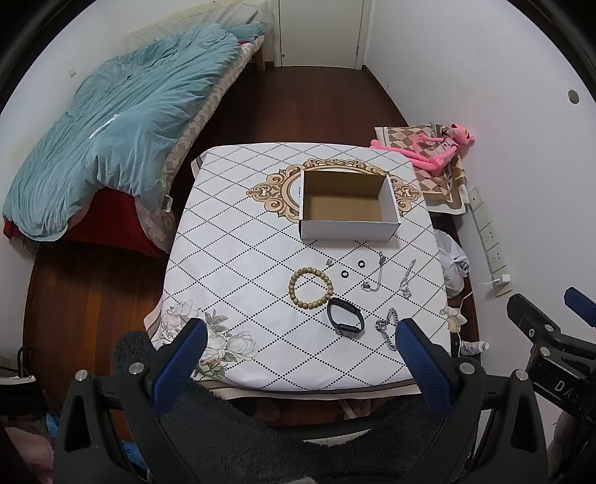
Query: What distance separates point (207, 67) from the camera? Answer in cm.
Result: 67.3 centimeters
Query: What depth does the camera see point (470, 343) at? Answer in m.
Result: 0.657 meters
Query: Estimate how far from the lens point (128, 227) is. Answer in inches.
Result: 22.5 inches
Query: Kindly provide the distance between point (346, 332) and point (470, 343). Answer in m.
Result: 0.691 meters
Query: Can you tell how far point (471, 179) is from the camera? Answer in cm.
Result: 72.7 centimeters
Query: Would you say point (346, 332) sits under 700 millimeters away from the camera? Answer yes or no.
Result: yes
